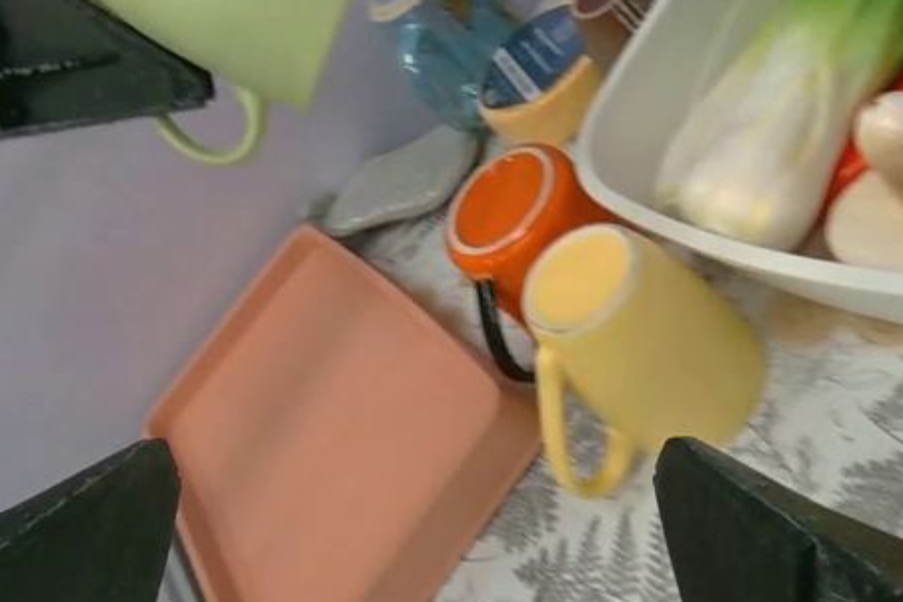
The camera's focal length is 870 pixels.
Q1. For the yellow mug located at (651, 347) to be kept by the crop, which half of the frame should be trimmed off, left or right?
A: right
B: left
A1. B

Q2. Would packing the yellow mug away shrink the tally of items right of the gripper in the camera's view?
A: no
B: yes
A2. B

